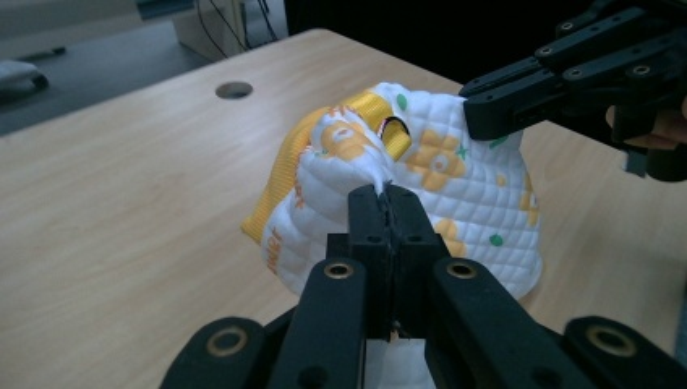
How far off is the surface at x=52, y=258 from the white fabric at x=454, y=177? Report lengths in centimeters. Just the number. 31.3
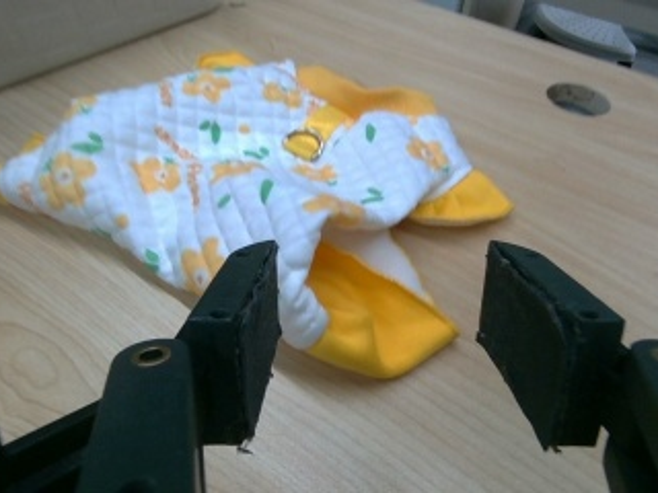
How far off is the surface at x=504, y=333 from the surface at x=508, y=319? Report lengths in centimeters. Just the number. 0.4
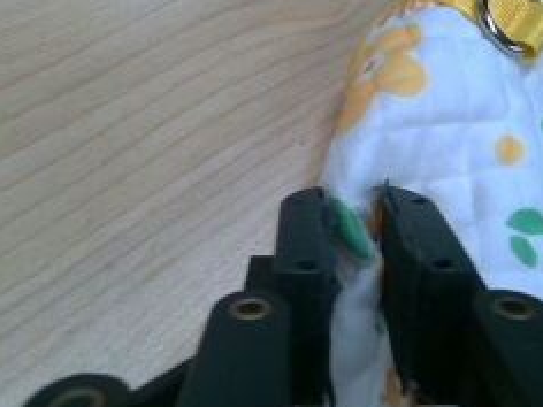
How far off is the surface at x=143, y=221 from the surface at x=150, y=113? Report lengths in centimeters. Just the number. 3.7
